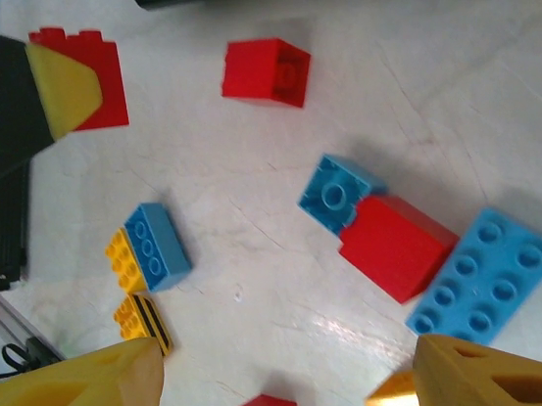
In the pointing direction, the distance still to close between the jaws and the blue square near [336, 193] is 11.2cm.
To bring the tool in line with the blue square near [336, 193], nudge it right.
